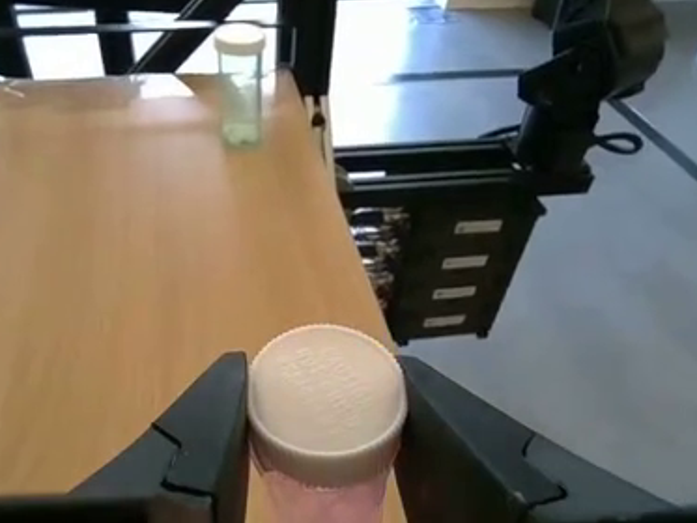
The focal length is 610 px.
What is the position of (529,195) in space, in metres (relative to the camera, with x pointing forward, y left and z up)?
(0.588, -0.165, 0.061)

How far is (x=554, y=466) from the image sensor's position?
0.07 metres

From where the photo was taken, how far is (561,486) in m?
0.07

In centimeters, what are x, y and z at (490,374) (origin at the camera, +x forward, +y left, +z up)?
(151.2, -33.9, -27.6)

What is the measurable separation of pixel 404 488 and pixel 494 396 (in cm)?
142.7

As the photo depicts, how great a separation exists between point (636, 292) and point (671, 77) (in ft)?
5.28

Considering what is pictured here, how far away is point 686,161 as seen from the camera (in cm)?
239.4

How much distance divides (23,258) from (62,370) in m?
0.07

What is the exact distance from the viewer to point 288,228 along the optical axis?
0.29 meters

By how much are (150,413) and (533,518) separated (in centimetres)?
17.4

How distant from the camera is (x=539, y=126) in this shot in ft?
1.88

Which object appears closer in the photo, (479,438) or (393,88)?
(479,438)

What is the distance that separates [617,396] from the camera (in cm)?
151.5

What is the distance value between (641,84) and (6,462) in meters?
0.55

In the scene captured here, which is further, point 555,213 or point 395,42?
point 395,42

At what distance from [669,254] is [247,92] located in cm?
192.7

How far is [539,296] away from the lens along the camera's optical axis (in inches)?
68.74

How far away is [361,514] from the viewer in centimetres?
10.9

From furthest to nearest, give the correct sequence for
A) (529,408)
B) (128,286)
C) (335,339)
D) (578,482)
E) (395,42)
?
1. (395,42)
2. (529,408)
3. (128,286)
4. (335,339)
5. (578,482)

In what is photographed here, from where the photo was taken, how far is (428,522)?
0.09m

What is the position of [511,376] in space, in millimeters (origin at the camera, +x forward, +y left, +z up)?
(1517, -389, -280)

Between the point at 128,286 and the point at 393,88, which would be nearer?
the point at 128,286

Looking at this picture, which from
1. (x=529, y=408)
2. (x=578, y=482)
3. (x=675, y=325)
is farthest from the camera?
(x=675, y=325)
